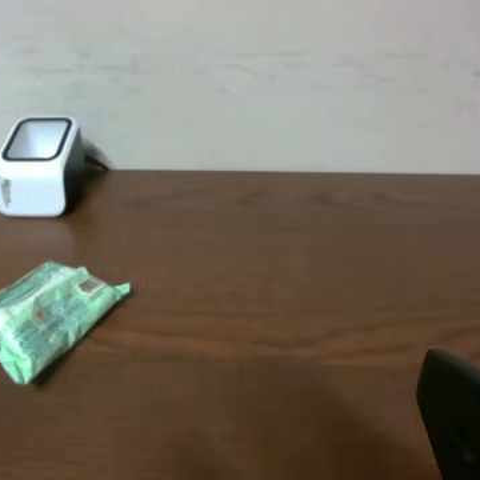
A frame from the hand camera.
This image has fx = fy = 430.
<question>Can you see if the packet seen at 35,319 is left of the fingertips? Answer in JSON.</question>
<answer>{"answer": true}</answer>
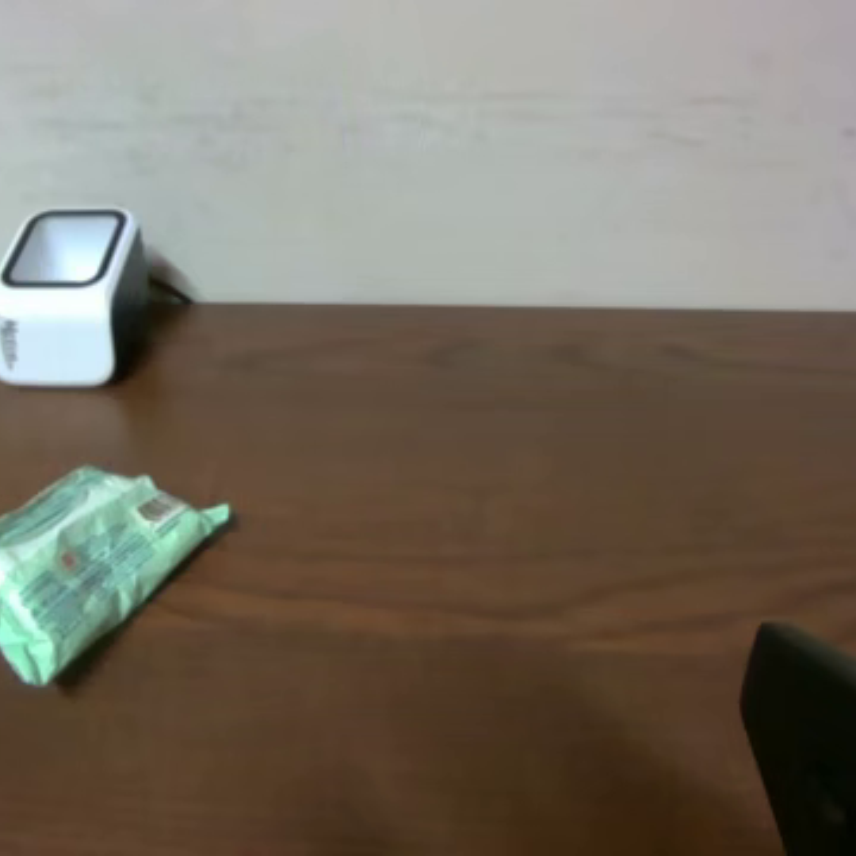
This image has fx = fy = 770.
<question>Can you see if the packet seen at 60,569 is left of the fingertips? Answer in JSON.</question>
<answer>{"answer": true}</answer>
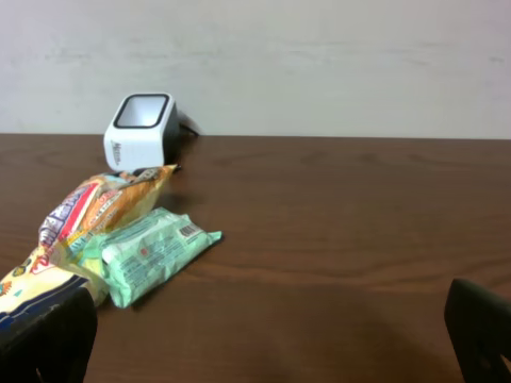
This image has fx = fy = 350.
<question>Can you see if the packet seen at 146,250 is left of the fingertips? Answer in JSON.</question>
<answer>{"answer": true}</answer>
